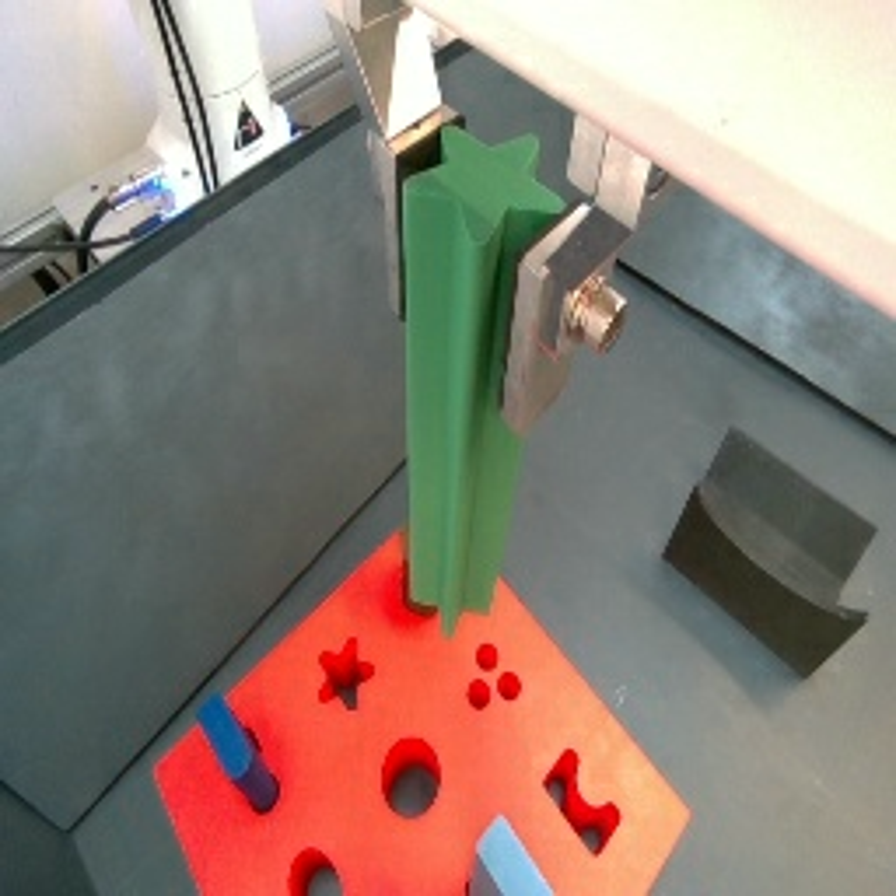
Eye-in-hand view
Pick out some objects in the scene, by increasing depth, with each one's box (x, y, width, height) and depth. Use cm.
1. red shape sorter board: [158, 536, 532, 360], 35.8 cm
2. black curved block: [665, 430, 210, 246], 45.4 cm

